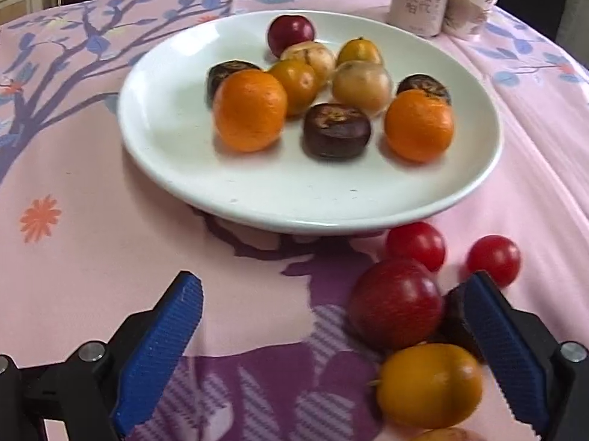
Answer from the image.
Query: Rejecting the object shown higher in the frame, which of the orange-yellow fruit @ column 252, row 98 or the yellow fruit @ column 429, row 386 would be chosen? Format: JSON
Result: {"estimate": "the yellow fruit"}
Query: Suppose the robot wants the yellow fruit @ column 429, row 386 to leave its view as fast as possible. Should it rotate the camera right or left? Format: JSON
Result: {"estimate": "left"}
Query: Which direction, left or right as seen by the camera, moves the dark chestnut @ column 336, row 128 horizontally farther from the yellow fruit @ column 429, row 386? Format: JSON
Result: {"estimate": "left"}
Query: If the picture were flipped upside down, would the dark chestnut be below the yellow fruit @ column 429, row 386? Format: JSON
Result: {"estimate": "yes"}
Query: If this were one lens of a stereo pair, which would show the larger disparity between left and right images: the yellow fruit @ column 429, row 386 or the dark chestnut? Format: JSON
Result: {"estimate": "the yellow fruit"}
